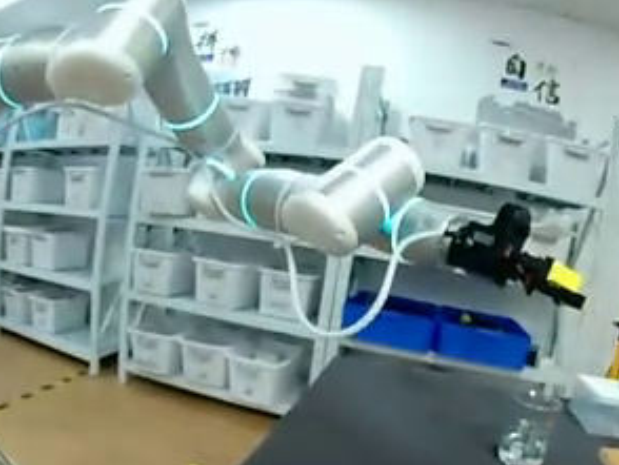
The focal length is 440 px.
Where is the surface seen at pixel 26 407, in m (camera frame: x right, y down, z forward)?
(-1.459, 0.774, 1.778)

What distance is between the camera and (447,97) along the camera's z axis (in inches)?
95.70

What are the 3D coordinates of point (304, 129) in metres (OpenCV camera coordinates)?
(-0.034, -0.516, 2.184)

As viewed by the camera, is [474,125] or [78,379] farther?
[78,379]

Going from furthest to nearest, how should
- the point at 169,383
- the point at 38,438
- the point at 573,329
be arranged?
the point at 169,383 > the point at 573,329 > the point at 38,438

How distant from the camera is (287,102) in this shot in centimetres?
217.8

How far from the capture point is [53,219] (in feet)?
10.164

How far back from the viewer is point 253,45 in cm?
278.6

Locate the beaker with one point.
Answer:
[531,423]

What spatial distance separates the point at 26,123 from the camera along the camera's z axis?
9.408 feet

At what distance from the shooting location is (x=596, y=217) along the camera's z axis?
6.286 ft

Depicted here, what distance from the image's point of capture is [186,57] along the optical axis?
0.620 meters

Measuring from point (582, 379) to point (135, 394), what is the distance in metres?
2.221

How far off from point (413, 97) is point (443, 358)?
1505mm

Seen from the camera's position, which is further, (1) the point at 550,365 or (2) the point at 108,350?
(2) the point at 108,350

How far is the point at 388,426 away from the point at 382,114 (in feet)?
6.959

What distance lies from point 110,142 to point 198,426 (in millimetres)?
1663

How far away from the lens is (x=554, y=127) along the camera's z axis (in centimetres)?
224.8
